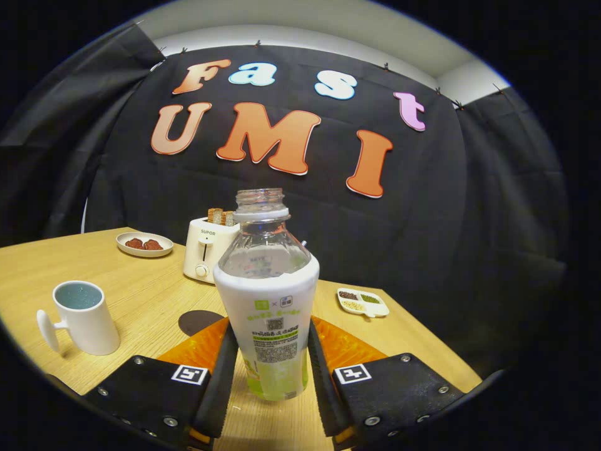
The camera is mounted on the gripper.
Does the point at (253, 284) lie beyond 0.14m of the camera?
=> Nope
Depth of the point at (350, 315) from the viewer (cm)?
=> 44.3cm
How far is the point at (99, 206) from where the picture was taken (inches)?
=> 26.1in
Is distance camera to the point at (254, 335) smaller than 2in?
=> Nope
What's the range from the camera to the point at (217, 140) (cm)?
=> 65.5cm
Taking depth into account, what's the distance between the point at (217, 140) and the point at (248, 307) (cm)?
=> 75.1cm
